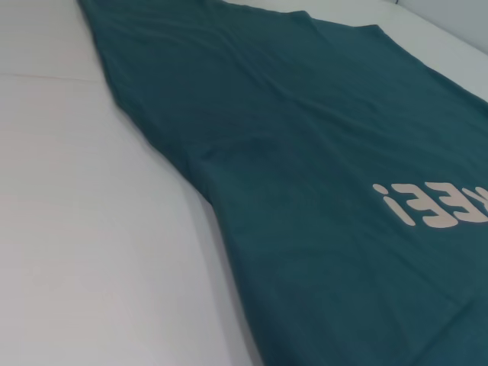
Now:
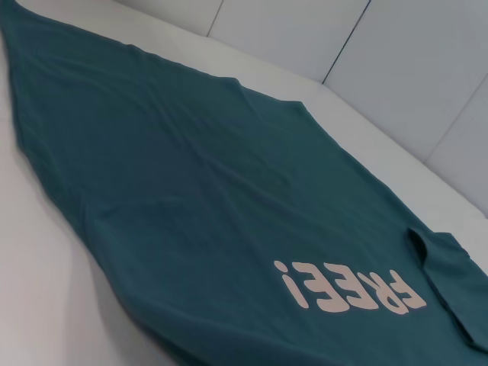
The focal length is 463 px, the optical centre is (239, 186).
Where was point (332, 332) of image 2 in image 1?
[442, 246]
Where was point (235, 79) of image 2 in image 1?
[304, 12]
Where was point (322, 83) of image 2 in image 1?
[395, 3]
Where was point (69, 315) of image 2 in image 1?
[192, 245]
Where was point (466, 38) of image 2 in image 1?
out of view
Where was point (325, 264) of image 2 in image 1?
[426, 183]
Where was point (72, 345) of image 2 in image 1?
[199, 269]
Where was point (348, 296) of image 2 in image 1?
[455, 212]
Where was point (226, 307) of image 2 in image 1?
[332, 230]
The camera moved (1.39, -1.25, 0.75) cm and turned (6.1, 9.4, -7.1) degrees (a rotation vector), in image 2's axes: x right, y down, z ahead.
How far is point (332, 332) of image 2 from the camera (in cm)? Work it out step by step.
In image 1: (442, 246)
Lens distortion: small
Corrected for the turn = (442, 246) rotated by (-6.1, -9.4, 7.1) degrees = (349, 312)
Disparity in y = 312 - 332 = -20 px
Pixels from centre = 312 - 186 = 126 px
Depth = (focal length · move down - pixels from centre · move ahead) / disparity = (463 · (-1.25) - 126 · 0.75) / (-20) = (-578.75 - 94.5) / (-20) = -673.25 / (-20) = 33.7 cm
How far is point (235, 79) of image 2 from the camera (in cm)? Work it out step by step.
In image 1: (304, 12)
Lens distortion: small
Corrected for the turn = (304, 12) rotated by (-6.1, -9.4, 7.1) degrees = (244, 72)
Disparity in x = 244 - 235 = 9 px, too small to triangulate
Estimated depth ≈ 80.3 cm
